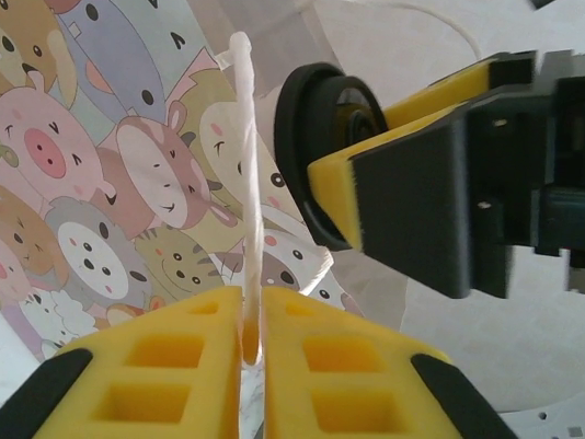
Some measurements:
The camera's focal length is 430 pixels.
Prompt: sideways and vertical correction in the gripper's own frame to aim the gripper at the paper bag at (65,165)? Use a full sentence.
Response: To center the paper bag at (65,165) on the tool axis, the gripper moves 9.1 centimetres to the left and 2.4 centimetres down.

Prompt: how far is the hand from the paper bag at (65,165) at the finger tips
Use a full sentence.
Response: From the fingertips, the distance to the paper bag at (65,165) comes to 14.4 centimetres.

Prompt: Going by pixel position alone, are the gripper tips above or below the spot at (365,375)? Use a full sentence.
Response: The gripper tips appear above the spot at (365,375) in the picture.

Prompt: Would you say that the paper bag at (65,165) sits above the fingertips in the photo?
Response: Yes.

